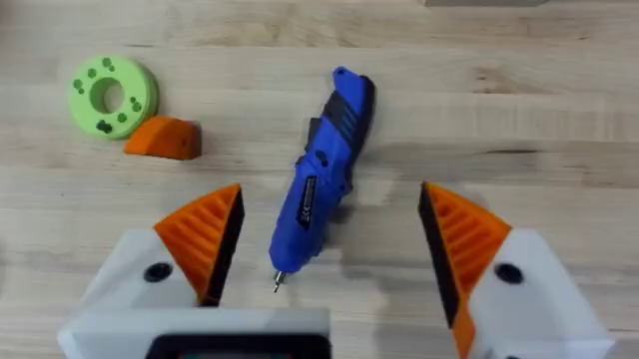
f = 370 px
Prompt: Determine the physical width of the green disc near [105, 71]. Roughly is fine.
Response: Around 89 mm

Prompt: Any idea how far the blue screwdriver near [320, 185] is from the green disc near [105, 71]? Roughly is fine.
Response: Around 254 mm

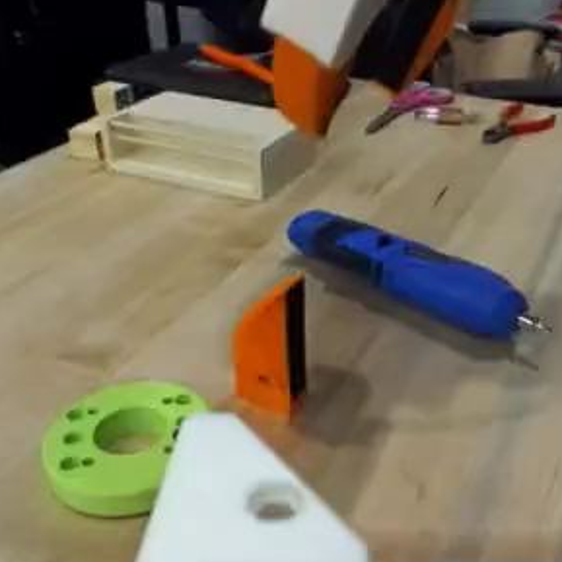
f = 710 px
Prompt: Determine the physical width of the blue screwdriver near [452, 288]. Roughly is fine.
Response: Around 41 mm

Prompt: Any idea how far the green disc near [109, 438] is from the blue screwdriver near [452, 288]? Roughly is fine.
Response: Around 233 mm

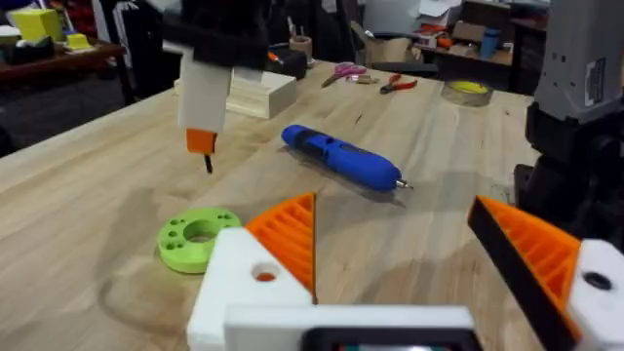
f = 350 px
Prompt: Any idea how far the blue screwdriver near [361, 165] is from the green disc near [187, 235]? Roughly is fine.
Response: Around 236 mm

